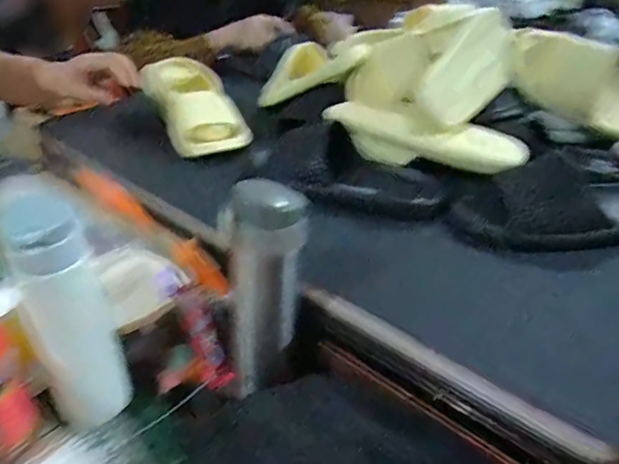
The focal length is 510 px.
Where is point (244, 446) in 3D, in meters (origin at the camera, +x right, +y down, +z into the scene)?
(-0.061, 0.199, 0.478)

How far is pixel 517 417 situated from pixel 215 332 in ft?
1.008

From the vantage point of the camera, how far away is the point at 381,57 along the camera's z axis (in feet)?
2.554

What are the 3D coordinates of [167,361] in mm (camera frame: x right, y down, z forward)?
(-156, 142, 564)

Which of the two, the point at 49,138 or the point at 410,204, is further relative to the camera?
the point at 49,138

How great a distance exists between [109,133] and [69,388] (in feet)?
1.598

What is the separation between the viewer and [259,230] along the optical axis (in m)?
0.440

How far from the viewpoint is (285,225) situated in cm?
43.7

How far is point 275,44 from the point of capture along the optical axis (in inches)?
42.47

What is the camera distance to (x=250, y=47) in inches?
43.11

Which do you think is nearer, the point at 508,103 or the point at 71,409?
the point at 71,409

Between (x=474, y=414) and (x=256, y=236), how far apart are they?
23.2 cm

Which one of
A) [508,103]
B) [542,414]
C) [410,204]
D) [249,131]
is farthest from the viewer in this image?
[249,131]

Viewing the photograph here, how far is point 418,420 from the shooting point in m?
0.461

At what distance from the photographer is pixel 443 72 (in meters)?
0.726

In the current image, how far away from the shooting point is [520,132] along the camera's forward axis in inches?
28.85

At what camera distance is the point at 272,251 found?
0.450 m

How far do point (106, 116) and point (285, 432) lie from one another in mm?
597

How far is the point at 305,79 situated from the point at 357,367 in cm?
55.9

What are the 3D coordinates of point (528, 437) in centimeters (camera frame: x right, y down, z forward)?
(16.6, 15.6, 39.1)

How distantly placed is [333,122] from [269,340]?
13.19 inches

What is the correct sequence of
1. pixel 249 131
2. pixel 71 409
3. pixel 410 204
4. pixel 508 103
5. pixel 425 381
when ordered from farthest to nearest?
pixel 249 131, pixel 508 103, pixel 410 204, pixel 71 409, pixel 425 381

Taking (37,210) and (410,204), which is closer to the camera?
(410,204)
